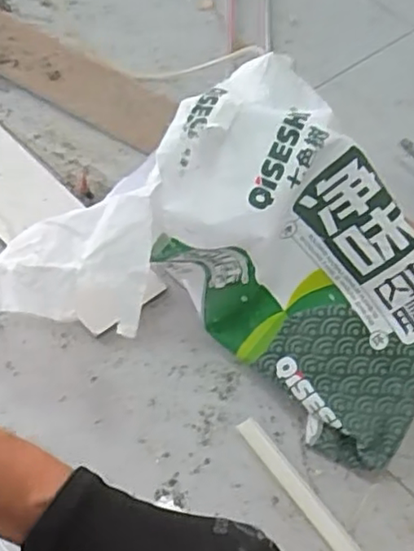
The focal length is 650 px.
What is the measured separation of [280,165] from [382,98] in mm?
483

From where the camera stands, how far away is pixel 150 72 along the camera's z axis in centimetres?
102.2

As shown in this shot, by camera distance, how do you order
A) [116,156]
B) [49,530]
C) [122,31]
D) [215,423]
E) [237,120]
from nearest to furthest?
[49,530] → [237,120] → [215,423] → [116,156] → [122,31]

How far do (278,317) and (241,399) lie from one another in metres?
0.103

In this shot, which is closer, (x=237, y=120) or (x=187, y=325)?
(x=237, y=120)

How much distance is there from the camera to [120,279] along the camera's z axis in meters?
0.596

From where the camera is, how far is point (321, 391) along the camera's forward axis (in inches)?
27.78

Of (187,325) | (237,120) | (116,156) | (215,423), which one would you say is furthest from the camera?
(116,156)

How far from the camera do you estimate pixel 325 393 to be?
27.75 inches

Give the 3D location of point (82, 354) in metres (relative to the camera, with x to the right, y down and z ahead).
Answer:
(-0.144, 0.092, 0.755)

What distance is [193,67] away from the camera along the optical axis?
100.3cm

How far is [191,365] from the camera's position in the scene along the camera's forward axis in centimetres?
76.0

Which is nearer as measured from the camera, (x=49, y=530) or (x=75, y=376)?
(x=49, y=530)

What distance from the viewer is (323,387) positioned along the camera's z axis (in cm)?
70.6

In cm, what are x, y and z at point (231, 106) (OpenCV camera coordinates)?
(2.5, -16.3, 65.2)

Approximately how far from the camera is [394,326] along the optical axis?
2.289 feet

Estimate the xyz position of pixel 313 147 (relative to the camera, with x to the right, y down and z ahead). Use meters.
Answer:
(0.102, -0.121, 0.636)

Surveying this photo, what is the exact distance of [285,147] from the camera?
0.638m

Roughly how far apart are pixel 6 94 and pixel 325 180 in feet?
1.805

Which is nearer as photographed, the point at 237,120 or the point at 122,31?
the point at 237,120

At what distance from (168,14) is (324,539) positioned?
836mm

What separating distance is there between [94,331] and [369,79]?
1.994ft

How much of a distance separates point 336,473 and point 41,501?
0.478 metres
